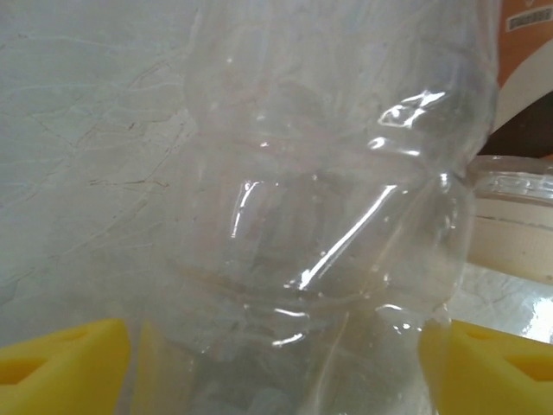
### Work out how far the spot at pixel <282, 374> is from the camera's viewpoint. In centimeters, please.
10.3 centimeters

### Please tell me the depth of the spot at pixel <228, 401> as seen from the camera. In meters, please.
0.102 meters

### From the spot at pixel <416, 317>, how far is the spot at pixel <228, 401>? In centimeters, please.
6.4 centimeters

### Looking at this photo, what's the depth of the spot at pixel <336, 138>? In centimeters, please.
11.1 centimeters

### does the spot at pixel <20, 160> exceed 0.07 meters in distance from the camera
yes

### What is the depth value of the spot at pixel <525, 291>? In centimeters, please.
11.0 centimeters

